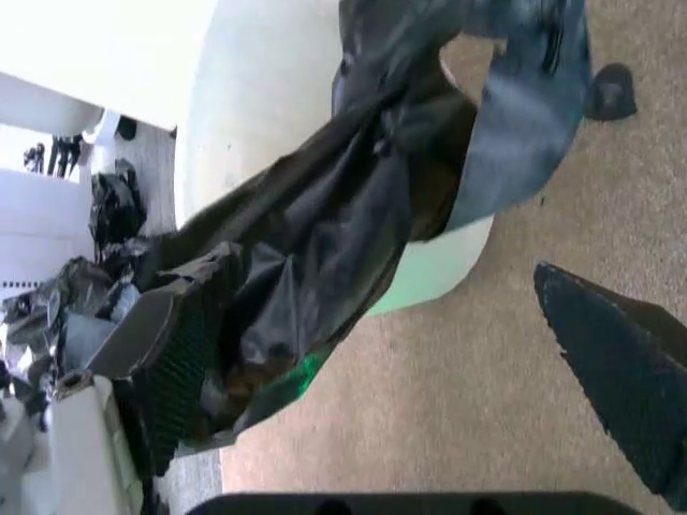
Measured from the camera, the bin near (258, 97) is 37.5 cm away.
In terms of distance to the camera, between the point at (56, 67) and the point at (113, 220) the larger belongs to the point at (113, 220).
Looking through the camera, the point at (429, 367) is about 44.7 cm away.
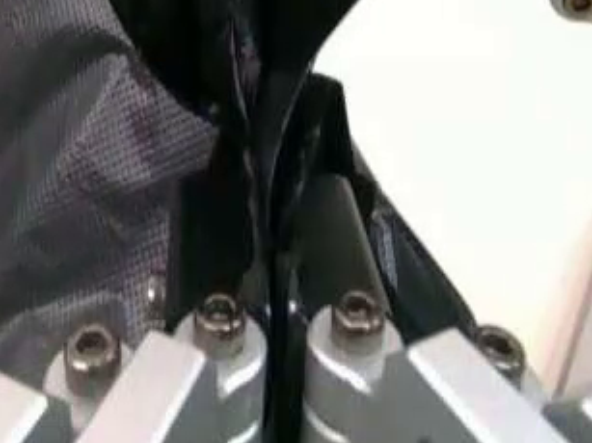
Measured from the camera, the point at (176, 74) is 13.6 cm away.
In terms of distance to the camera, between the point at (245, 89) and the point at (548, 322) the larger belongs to the point at (548, 322).
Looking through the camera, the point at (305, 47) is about 12.7 cm away.
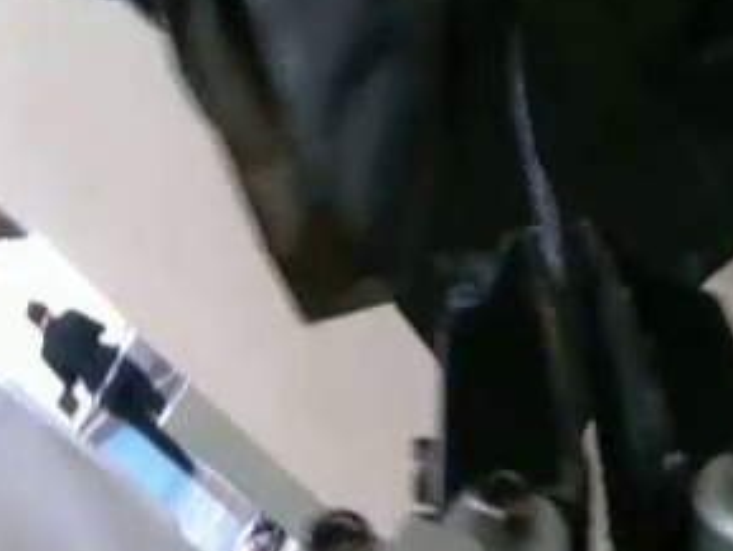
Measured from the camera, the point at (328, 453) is 72.3 cm away.
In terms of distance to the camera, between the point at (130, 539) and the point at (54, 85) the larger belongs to the point at (130, 539).
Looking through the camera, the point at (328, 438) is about 70.9 cm away.
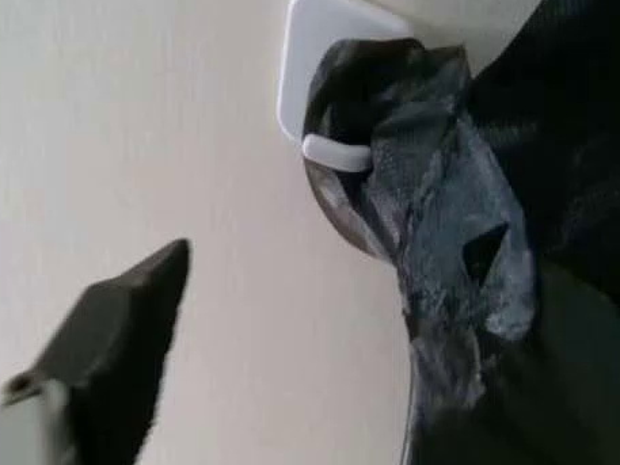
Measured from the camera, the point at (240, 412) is 32.2 cm away.
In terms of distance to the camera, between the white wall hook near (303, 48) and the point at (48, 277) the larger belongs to the point at (48, 277).
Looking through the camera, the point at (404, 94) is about 13.7 cm away.
